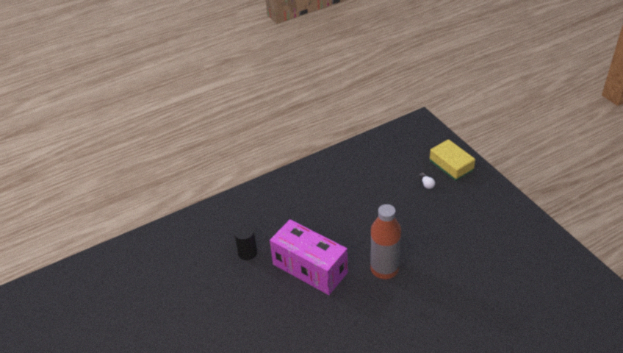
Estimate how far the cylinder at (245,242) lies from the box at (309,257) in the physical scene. 0.14 m
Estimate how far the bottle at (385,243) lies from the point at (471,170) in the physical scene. 0.37 m
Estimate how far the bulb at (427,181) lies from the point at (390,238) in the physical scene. 0.28 m
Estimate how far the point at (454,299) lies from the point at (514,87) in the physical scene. 1.71 m
